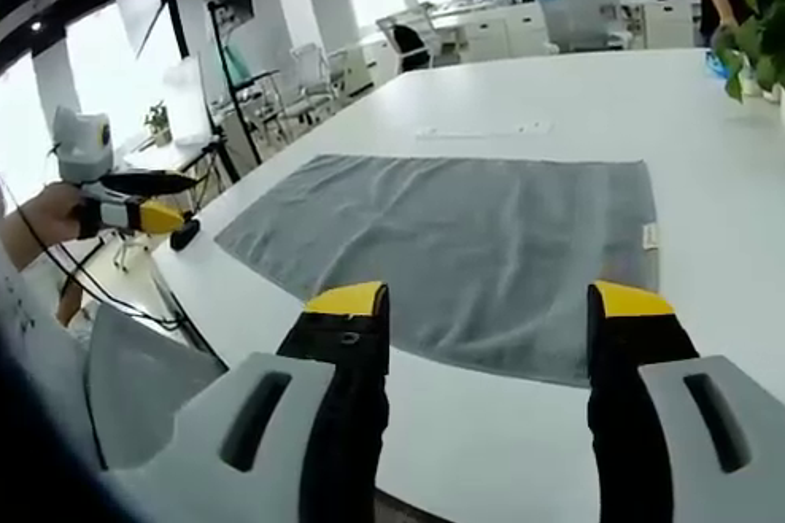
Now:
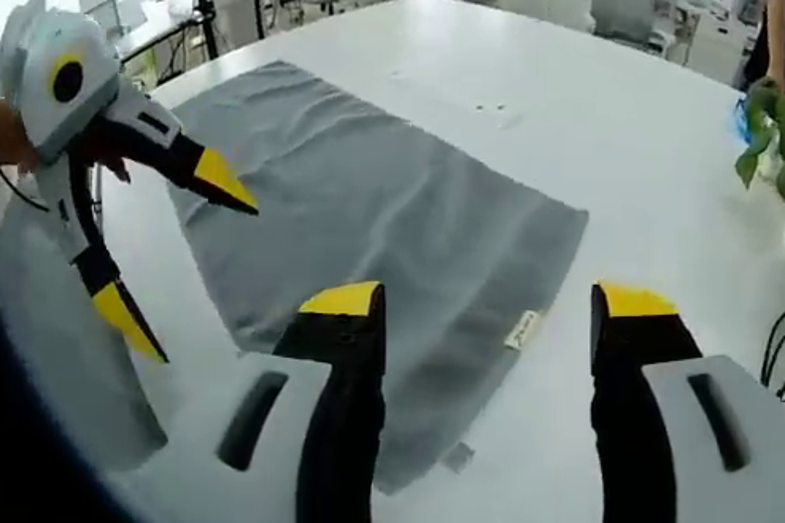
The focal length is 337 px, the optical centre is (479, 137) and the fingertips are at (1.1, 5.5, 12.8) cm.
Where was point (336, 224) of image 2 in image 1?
[468, 238]
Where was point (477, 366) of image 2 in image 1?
[636, 271]
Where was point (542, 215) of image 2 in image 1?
[615, 174]
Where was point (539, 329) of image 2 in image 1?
[662, 231]
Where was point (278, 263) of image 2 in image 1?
[437, 282]
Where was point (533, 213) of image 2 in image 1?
[609, 176]
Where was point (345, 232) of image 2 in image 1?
[479, 240]
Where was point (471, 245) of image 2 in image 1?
[580, 208]
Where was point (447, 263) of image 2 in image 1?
[572, 224]
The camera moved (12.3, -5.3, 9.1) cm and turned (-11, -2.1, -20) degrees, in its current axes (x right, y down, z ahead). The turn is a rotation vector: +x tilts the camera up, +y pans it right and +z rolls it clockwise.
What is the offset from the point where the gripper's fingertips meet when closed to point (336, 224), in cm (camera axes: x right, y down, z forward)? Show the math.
In image 1: (468, 238)
Lens distortion: too large to triangulate
Estimated depth: about 31.6 cm
Right of the camera: about -14.8 cm
Down from the camera: about 9.0 cm
Offset = (right, down, depth) - fingertips = (-14.8, 9.0, 31.6) - (1.1, 5.5, 12.8) = (-15.9, 3.5, 18.8) cm
Would closing now pinch that exact spot? no
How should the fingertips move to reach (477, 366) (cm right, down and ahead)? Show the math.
In image 1: (636, 271)
Lens distortion: too large to triangulate
Estimated depth: about 21.6 cm
Right of the camera: about -0.2 cm
Down from the camera: about 17.6 cm
Offset = (right, down, depth) - fingertips = (-0.2, 17.6, 21.6) - (1.1, 5.5, 12.8) = (-1.3, 12.1, 8.8) cm
Would closing now pinch that exact spot? no
